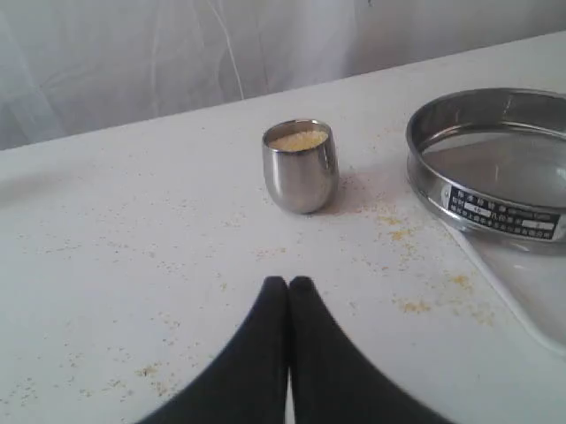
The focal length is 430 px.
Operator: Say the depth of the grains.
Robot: approx. 41.8 centimeters
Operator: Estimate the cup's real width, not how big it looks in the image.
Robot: approx. 6.9 centimeters
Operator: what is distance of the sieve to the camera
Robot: approx. 36.4 centimeters
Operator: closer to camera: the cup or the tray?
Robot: the tray
